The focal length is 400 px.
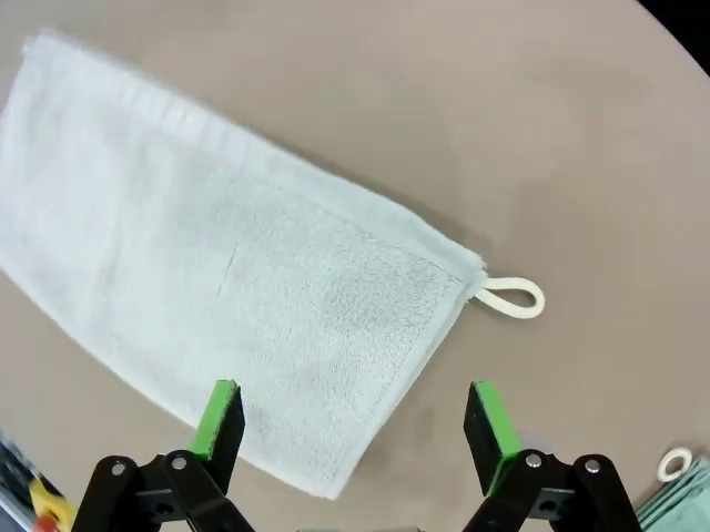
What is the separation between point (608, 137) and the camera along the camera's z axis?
0.177m

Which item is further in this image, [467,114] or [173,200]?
[173,200]

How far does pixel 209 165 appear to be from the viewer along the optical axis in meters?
0.204

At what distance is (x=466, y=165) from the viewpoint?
0.622ft

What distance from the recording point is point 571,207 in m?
0.187

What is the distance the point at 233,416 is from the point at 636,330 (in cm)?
21.6

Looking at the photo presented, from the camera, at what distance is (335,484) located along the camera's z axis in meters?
0.233

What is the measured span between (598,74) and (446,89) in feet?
0.290

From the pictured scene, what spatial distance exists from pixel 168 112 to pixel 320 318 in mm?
147

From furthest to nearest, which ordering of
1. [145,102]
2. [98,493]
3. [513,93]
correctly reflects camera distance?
[145,102]
[513,93]
[98,493]

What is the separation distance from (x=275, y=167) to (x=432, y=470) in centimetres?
19.7

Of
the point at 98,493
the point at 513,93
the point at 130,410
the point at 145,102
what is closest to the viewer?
the point at 98,493

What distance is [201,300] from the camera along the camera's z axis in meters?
0.219

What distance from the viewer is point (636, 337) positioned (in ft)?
0.638

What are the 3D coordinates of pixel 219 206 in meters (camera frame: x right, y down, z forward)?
(-0.075, -0.037, 0.207)

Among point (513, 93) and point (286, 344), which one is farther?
point (286, 344)

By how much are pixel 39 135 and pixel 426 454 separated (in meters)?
0.344

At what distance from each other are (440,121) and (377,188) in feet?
0.154

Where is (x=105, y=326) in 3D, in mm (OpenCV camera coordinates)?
(-168, 34, 232)

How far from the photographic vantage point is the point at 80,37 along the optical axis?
197mm

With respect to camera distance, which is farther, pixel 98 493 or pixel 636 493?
pixel 636 493

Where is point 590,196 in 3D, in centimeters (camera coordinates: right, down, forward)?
(12.3, -4.1, 18.4)

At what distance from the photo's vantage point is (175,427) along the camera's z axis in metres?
0.240
